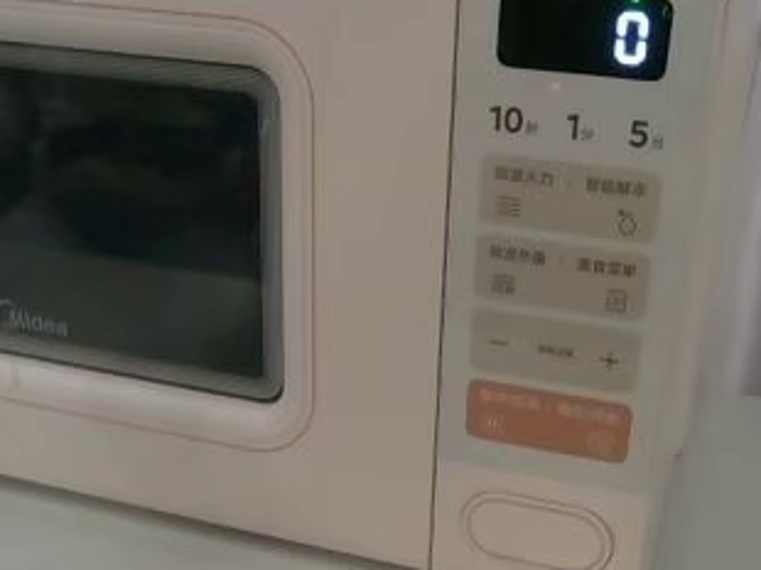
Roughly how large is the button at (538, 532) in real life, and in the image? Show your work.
Real size ≈ 5.6 cm
Endpoints: (465, 518), (612, 547)
Apparent size = √((612 − 465)² + (547 − 518)²) = 150 px
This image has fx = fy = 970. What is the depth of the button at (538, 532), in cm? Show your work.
Depth = focal length × real size ÷ apparent size = 970 × 5.6 ÷ 150 = 36.2 cm
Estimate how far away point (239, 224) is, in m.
0.353
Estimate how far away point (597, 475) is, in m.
0.345
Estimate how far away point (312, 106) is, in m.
0.324
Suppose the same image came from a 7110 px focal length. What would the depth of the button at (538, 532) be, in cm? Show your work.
Depth = focal length × real size ÷ apparent size = 7110 × 5.6 ÷ 150 = 265.4 cm
